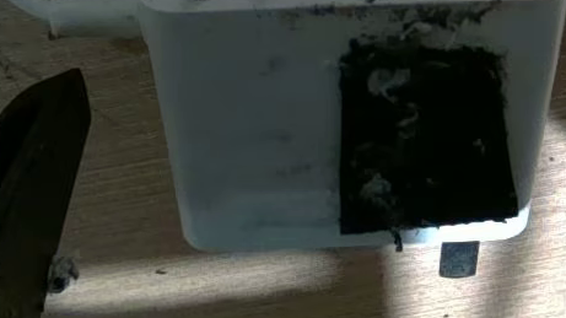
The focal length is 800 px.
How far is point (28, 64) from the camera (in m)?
0.14
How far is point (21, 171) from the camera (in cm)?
9.7
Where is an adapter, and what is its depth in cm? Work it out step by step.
Location: (352, 80)
Endpoints: (157, 89), (552, 75)
Apparent size = √((552 − 157)² + (89 − 75)²) = 395 px
Real size ≈ 5.4 cm
Distance = focal length × real size / apparent size = 800 × 5.4 / 395 = 10.9 cm
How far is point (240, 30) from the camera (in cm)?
10.3
